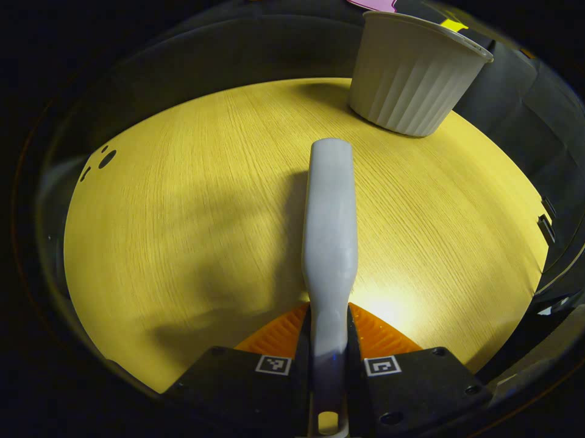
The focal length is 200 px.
How far off is the table located at column 184, row 232 from whoever took this picture? Give it in cm. Digits only.
16.3
From where this photo was taken, how far away is the broom located at column 330, row 225? Give it in cm. Digits only.
11.8
How far apart are the broom located at column 330, row 225 and the table located at column 184, row 232 in real space, point to point? Give it in cm. Digits only.
13.3
Find the distance between pixel column 457, row 288 and the camera. Give it in cm. Digits only.
12.5
What's the 3D distance pixel column 457, row 288 to pixel column 457, row 274? Give it in cm. Digits only.
1.6
how far is it pixel column 192, row 285 to pixel column 476, row 244
Give it in cm. Digits only.
29.1
